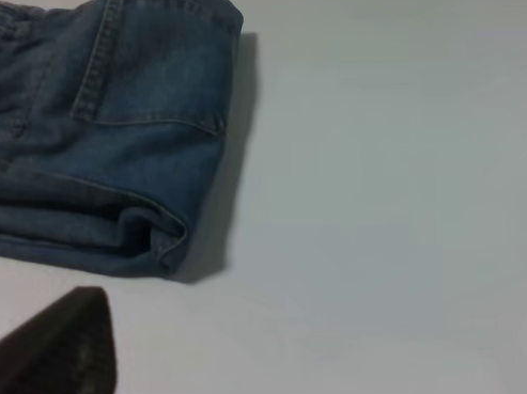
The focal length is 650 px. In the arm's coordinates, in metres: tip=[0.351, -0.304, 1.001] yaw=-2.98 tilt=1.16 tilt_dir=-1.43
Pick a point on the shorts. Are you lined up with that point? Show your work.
Shorts: pixel (117, 137)
Spot straight below the gripper: below the image
Gap right in the image ≈ -0.137 m
Gap up in the image ≈ 0.266 m
Image right, in the arm's axes = (cos(yaw), sin(yaw)) = (cos(-2.98), sin(-2.98)) = (-0.987, -0.161)
Image up, in the arm's axes = (-sin(yaw), cos(yaw)) = (0.161, -0.987)
Move = gap right · image right + gap up · image up = -0.137 · (-0.987, -0.161) + 0.266 · (0.161, -0.987) = (0.178, -0.240) m
Goal = tip + move = (0.351, -0.304) + (0.178, -0.240) = (0.529, -0.544) m
Distance to move = √(0.178² + (-0.240)²) = 0.299 m
Lined up (within 0.02 m)? 0.299 ≥ 0.02, so no
